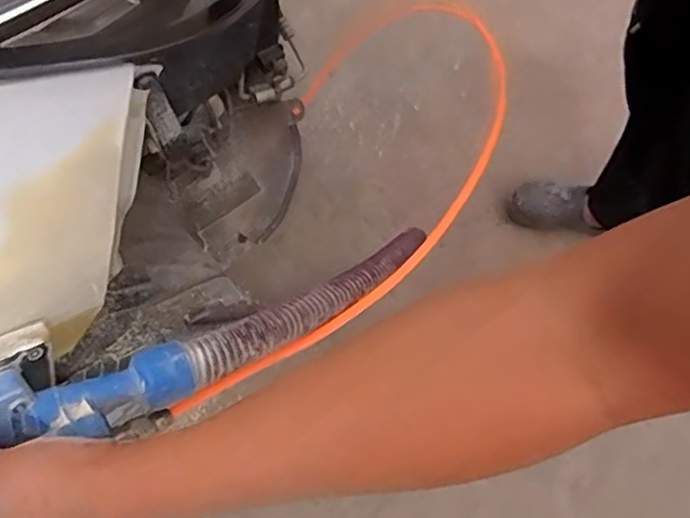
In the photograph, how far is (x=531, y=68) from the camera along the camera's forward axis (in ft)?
4.438

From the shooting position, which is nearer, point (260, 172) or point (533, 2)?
point (260, 172)

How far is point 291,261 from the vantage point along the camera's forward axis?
1200mm

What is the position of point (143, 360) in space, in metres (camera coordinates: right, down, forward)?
(-0.131, 0.065, 0.390)

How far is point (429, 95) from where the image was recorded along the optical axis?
1312 millimetres

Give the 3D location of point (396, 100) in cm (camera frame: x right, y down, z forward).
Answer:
(10.6, -33.3, 130.1)

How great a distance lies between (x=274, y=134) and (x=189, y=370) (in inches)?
26.01

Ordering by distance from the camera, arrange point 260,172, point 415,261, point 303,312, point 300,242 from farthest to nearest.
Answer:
point 300,242, point 260,172, point 415,261, point 303,312

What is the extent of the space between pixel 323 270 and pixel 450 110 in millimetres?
440

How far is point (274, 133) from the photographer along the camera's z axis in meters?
1.001

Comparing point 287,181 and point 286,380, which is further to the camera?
point 287,181

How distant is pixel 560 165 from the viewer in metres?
1.295

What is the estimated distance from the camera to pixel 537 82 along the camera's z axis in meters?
1.346

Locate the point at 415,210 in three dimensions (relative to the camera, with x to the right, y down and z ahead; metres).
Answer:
(0.144, -0.098, 1.268)

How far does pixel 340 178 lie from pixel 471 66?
372 mm

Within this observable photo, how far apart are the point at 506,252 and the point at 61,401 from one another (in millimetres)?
999

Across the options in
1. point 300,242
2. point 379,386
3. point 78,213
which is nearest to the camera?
point 379,386

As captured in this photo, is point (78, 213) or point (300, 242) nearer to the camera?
point (78, 213)

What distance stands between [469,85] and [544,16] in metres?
0.244

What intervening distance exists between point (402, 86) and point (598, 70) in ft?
1.351

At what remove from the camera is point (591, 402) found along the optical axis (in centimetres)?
29.1

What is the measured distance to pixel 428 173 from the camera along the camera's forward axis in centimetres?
128.7

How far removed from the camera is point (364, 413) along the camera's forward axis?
12.29 inches
